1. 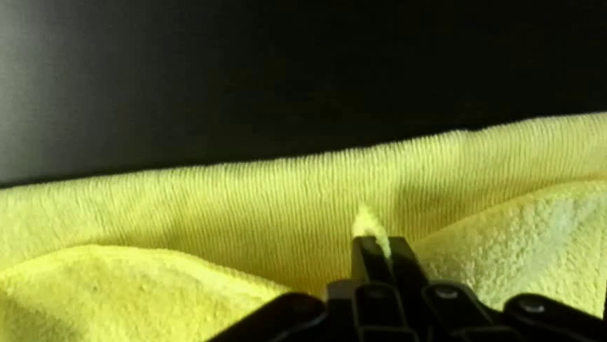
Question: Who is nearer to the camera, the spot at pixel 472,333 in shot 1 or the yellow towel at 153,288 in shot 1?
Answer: The spot at pixel 472,333 in shot 1.

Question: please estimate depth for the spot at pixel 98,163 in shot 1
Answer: 21.4 cm.

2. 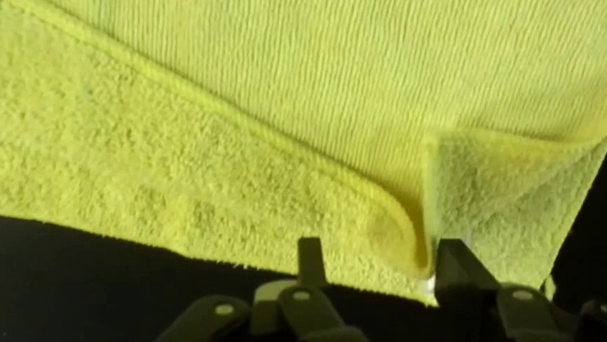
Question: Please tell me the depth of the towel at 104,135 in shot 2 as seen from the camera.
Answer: 20.7 cm.

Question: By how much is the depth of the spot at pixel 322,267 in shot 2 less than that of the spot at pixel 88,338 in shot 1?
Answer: 7.1 cm.

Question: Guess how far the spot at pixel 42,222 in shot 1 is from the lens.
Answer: 20.8 cm.

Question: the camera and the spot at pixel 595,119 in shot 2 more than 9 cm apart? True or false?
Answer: True.

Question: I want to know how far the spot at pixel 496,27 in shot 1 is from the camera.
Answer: 19.8 cm.

